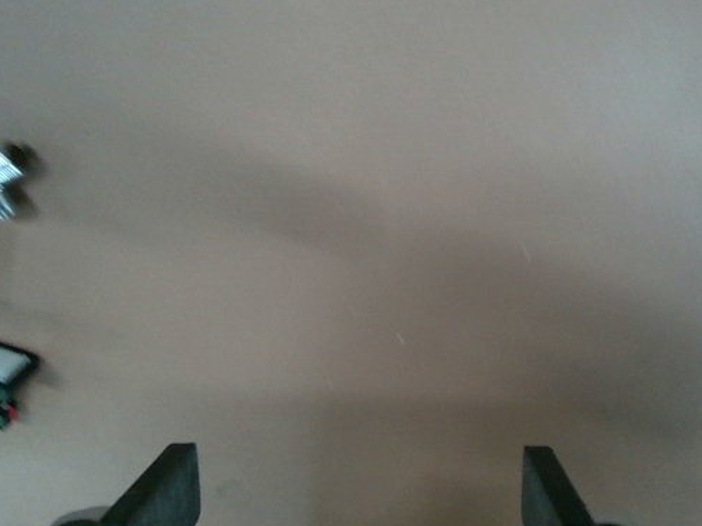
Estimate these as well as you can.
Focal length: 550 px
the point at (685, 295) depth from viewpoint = 32.0 centimeters
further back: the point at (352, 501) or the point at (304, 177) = The point at (352, 501)
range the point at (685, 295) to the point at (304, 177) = 24.2 centimeters
